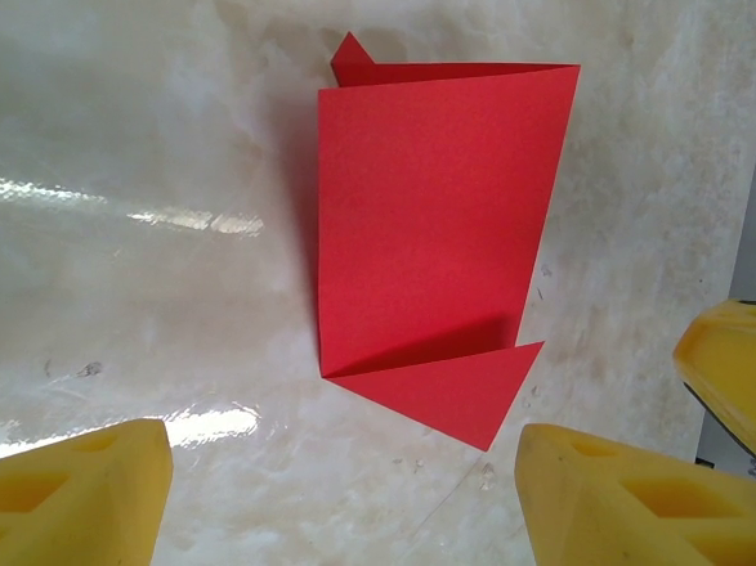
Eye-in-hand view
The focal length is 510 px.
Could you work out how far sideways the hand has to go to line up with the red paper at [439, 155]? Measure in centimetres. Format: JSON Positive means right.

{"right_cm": 2.8}

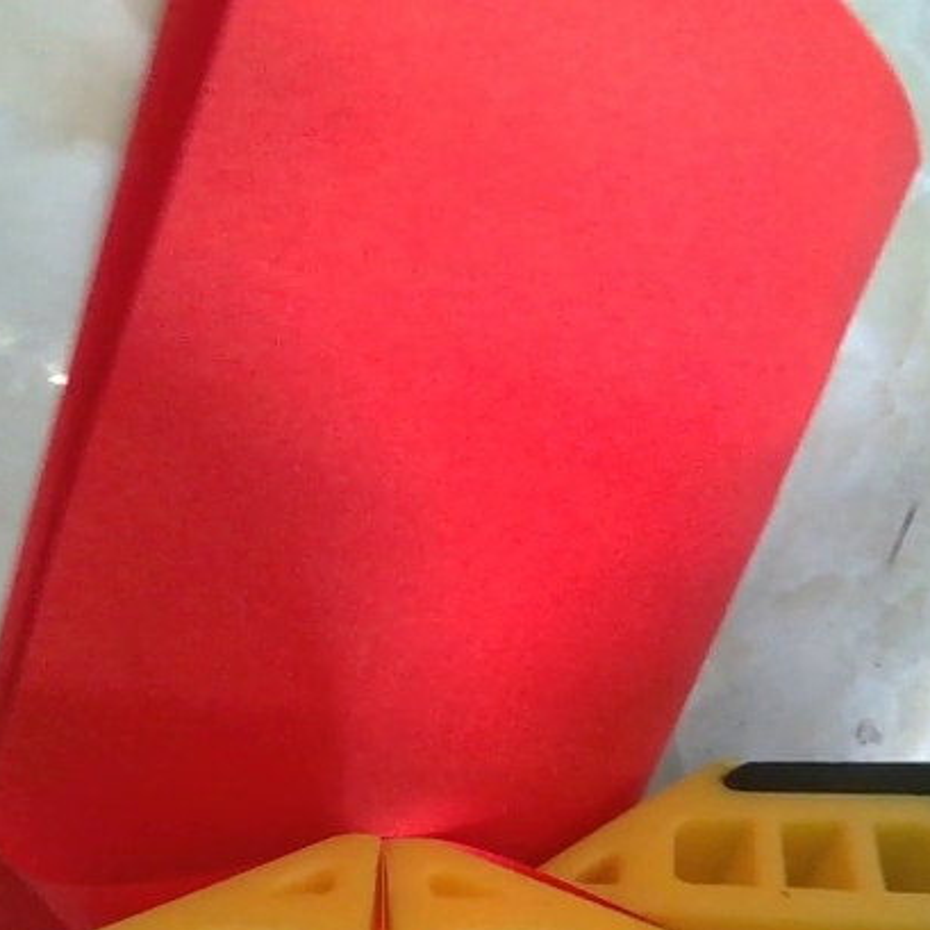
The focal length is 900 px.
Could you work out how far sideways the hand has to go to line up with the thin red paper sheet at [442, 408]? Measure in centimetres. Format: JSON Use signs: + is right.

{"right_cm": 0.5}

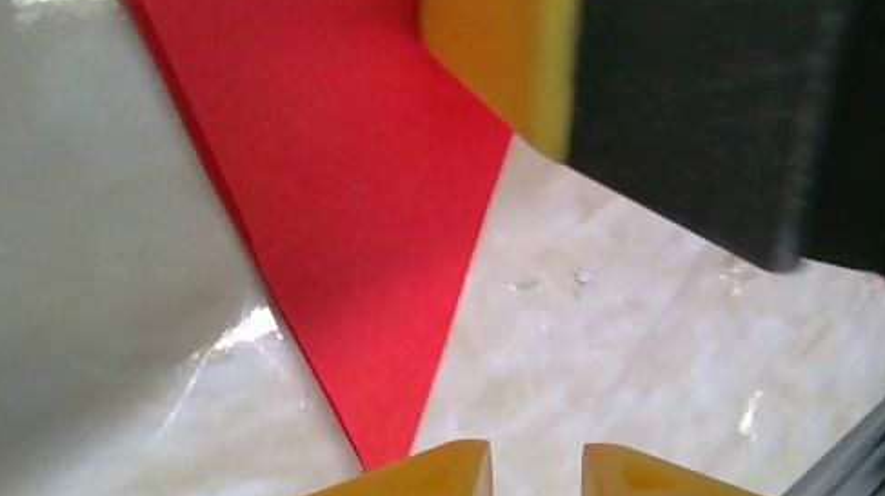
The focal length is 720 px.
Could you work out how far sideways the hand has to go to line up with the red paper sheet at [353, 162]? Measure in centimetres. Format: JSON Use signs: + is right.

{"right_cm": -3.1}

